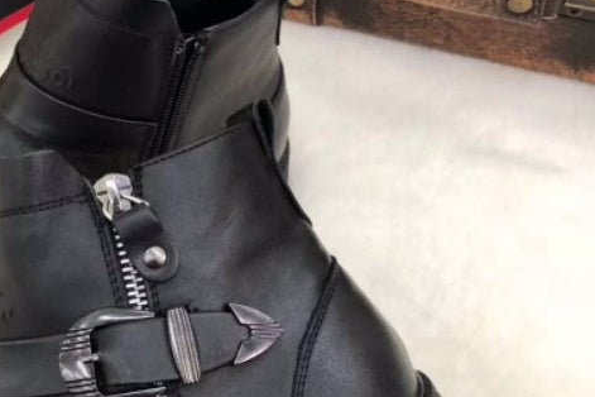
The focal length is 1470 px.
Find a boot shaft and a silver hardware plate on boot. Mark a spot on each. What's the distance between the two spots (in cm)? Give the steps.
Boot shaft: at (156, 29), depth ≈ 69.6 cm
Silver hardware plate on boot: at (87, 360), depth ≈ 62.7 cm
Offset in the image plane ≈ 14.8 cm
Depth offset = 69.6 − 62.7 = 6.9 cm
Straight-line distance = √(offset in the image plane² + depth offset²) = √(14.8² + 6.9²) = 16.3 cm
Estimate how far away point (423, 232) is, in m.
0.89
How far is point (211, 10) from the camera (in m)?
0.77
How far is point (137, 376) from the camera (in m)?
0.62
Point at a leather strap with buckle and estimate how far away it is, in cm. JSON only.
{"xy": [118, 354], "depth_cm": 62.6}
